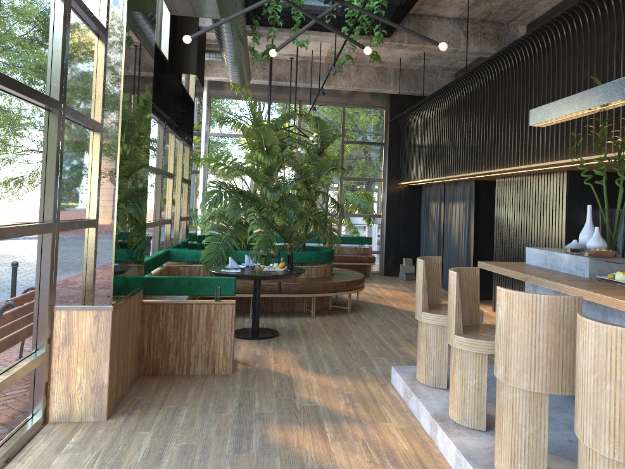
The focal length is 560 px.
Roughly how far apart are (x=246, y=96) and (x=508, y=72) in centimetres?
404

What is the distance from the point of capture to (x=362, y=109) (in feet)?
40.7

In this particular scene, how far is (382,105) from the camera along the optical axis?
1233 cm

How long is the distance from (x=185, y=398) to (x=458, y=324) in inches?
87.2

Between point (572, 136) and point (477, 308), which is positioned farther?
point (572, 136)

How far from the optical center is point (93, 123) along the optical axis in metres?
3.99

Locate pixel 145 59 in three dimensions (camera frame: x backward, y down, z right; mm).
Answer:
(-4642, -1425, -1360)

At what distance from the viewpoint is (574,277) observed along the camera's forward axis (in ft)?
13.1

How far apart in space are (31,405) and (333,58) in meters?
5.25

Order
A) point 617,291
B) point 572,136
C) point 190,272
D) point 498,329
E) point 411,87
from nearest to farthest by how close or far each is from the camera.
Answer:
point 498,329 < point 617,291 < point 572,136 < point 190,272 < point 411,87

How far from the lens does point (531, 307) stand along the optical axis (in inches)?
108

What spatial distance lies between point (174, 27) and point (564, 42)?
5082mm

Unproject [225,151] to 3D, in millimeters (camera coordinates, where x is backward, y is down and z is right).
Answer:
(-12198, -1794, -1865)

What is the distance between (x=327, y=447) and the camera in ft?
12.0

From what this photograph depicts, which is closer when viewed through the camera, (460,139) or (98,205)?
(98,205)

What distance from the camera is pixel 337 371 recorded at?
17.3 ft

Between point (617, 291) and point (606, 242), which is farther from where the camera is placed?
point (606, 242)

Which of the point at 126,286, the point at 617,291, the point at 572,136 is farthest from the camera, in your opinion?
the point at 572,136

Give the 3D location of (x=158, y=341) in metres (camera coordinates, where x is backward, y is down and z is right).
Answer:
(-5.11, 0.92, -1.31)

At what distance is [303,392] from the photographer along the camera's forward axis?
15.4ft

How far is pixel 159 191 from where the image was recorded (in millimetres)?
7897

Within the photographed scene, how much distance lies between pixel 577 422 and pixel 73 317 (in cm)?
324

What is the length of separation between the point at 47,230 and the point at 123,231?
531 millimetres
